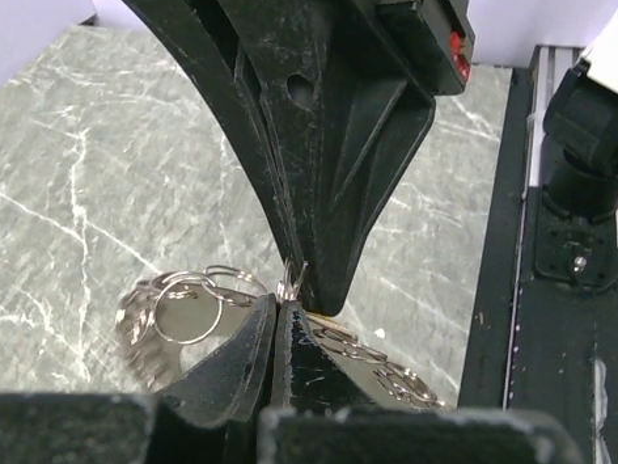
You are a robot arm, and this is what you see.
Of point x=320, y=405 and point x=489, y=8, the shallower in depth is point x=320, y=405.
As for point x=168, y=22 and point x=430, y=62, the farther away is point x=430, y=62.
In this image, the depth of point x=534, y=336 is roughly 42.6 centimeters.
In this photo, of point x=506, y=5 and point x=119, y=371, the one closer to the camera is point x=119, y=371.
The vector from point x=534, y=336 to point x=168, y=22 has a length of 39.9 centimeters.
